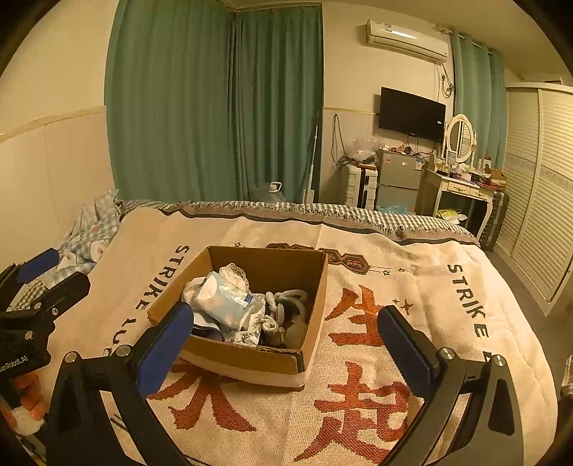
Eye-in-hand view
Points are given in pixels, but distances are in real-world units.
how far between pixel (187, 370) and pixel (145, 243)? The distance is about 429 mm.
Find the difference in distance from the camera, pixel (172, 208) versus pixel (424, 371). 692 mm behind.
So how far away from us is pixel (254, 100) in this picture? Approximately 1965 mm.
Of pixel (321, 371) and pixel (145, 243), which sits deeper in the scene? Pixel (145, 243), I'd say.
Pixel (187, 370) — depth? It's 281 mm away.
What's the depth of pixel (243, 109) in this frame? The camera is 1991 mm from pixel (243, 109).
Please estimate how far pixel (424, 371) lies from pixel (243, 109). Close to 2453 mm.
